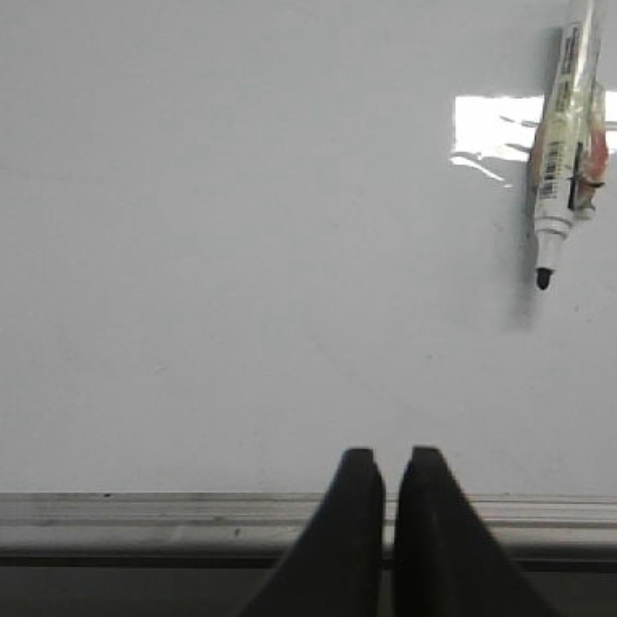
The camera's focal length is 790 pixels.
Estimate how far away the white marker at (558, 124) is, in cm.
29.0
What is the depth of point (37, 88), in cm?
33.8
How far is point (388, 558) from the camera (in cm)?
20.4
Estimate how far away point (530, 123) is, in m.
0.331
